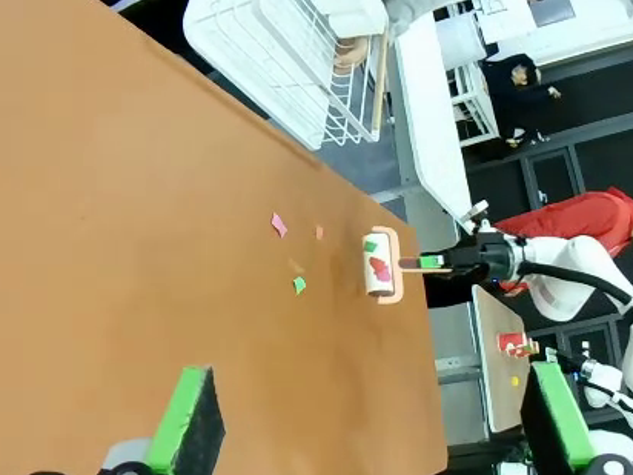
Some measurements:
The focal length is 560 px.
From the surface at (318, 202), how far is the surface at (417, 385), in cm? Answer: roughly 43.5 cm
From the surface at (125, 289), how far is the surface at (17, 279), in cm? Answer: roughly 11.9 cm
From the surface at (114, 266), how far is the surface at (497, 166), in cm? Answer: roughly 317.8 cm
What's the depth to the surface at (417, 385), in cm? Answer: Its depth is about 107.0 cm.
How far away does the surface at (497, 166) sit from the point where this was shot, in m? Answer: 3.354 m, roughly.
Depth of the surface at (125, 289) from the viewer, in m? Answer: It's 0.506 m away.
